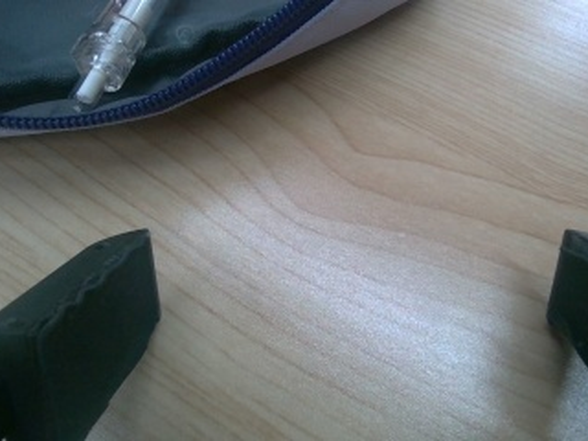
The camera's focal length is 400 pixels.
### The spot at (210, 32) nearer to the lens than the spot at (105, 260)? Answer yes or no.
no

### What depth does the camera see the wooden tabletop at (441, 184) at? In centimeters, please.
11.0

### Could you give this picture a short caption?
Gripper view above a wood-grain surface

### What's the 3D distance the spot at (278, 90) to the wooden tabletop at (441, 184)? In centimeters, please.
5.9

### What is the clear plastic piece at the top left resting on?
It is resting on the dark fabric of the item with the blue zipper.

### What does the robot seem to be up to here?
Possibly reaching toward a zippered item

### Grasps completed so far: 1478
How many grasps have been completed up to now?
So far, 1478 grasps have been completed.

